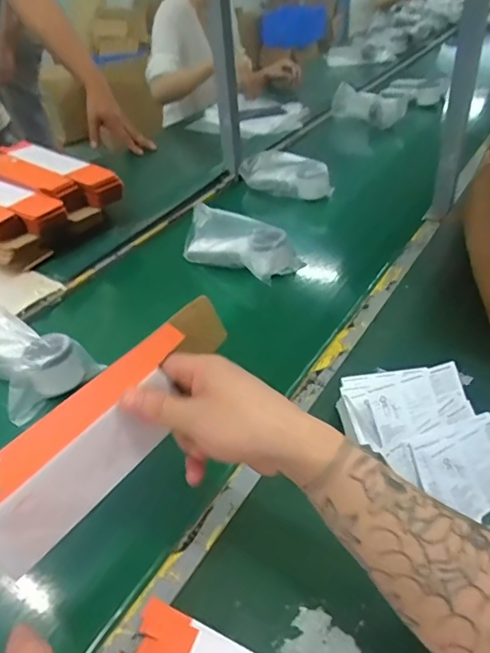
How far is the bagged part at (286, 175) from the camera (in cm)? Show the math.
Endpoints: (239, 173), (333, 188)
True span ≈ 19.1 cm
Span in pixels = √((333 - 239)² + (188 - 173)²) = 95 px
Focal length ≈ 510 px
Distance = focal length · true span / span in pixels = 510 · 19.1 / 95 = 102.5 cm
